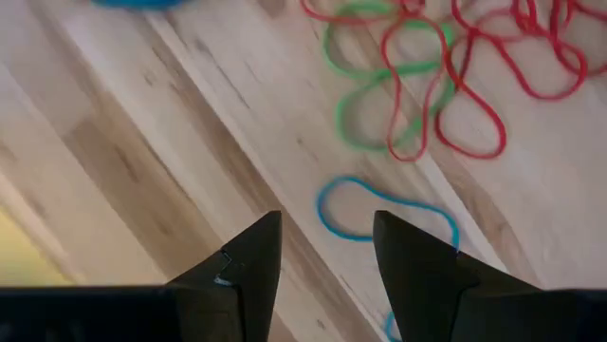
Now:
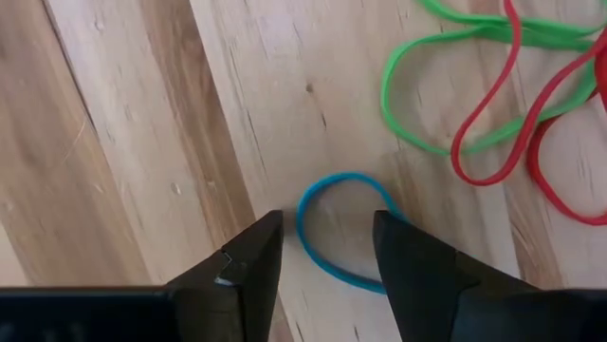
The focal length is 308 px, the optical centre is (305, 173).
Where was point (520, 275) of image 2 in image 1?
[464, 203]
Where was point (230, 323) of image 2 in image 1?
on the gripper
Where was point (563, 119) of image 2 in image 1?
[449, 105]
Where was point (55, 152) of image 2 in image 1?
[178, 223]
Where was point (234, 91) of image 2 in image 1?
[260, 157]
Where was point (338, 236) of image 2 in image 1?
[345, 216]
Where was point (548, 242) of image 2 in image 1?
[472, 177]
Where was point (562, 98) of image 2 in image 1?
[443, 94]
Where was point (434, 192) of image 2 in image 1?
[391, 172]
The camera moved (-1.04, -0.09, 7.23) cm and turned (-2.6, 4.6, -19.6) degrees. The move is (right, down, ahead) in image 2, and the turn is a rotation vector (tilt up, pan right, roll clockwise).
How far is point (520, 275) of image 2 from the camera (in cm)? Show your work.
In image 1: (464, 203)
Lens distortion: small
Without the rotation = (464, 203) rotated by (2.6, -4.6, 19.6) degrees = (417, 234)
Disparity in x = 417 − 520 = -103 px
Pixels from centre = 417 − 305 = 112 px
Depth = (focal length × move right − pixels from centre × move ahead) ÷ disparity = (308 × (-1.04) − 112 × 7.23) ÷ (-103) = (-320.32 − 809.76) ÷ (-103) = -1130.08 ÷ (-103) = 11.0 cm
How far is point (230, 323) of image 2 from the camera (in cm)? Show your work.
In image 1: it moves with the camera, so can't triangulate
Depth by eye ≈ 5.1 cm
